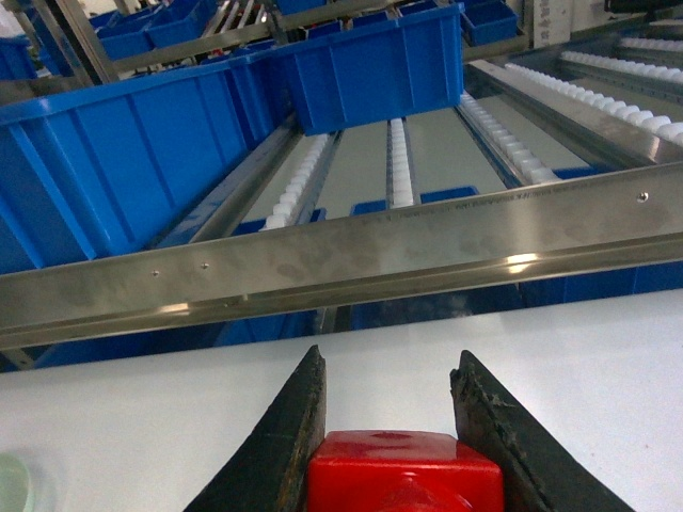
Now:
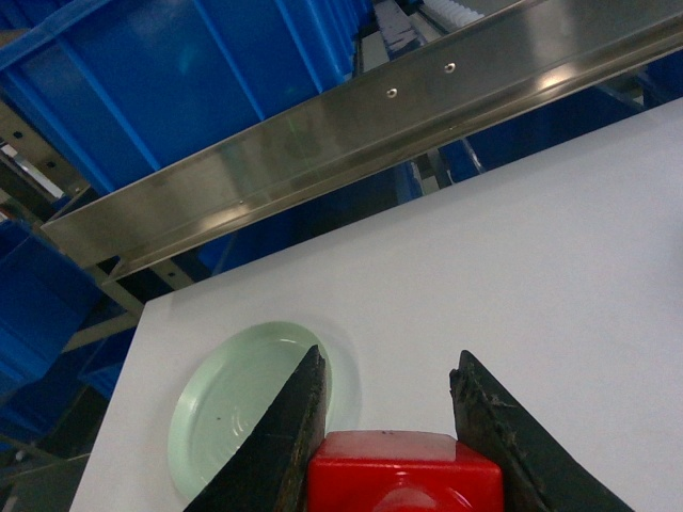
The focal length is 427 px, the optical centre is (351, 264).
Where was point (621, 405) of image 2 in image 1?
out of view
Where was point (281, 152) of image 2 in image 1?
[99, 289]
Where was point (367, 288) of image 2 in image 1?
[157, 432]
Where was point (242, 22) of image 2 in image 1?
[65, 181]
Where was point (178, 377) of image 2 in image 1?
out of view
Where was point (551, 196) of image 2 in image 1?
[345, 385]
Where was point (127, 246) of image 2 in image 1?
out of view
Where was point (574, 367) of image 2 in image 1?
out of view
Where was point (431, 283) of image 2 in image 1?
[207, 447]
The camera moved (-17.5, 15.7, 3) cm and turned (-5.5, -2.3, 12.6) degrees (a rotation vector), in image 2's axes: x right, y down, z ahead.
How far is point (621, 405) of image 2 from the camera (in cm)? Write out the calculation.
Match in image 1: out of view, so can't triangulate
Depth by eye ≈ 30.2 cm
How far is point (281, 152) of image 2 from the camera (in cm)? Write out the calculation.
Match in image 1: (99, 289)
Lens distortion: small
Without the rotation = (99, 289) rotated by (5.5, 2.3, -12.6) degrees = (130, 299)
Shift in x = 130 − 281 = -151 px
Pixels from centre = 130 − 351 = -221 px
Depth = (focal length × move right − pixels from centre × move ahead) / shift = (427 × (-17.5) − (-221) × 3) / (-151) = (-7472.5 − (-663)) / (-151) = -6809.5 / (-151) = 45.1 cm
